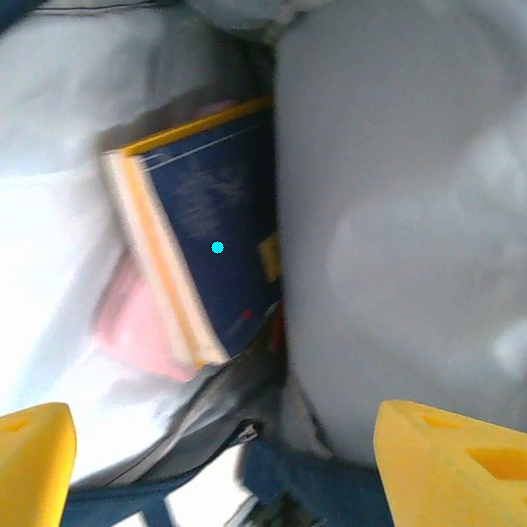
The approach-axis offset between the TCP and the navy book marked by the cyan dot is 17 centimeters.
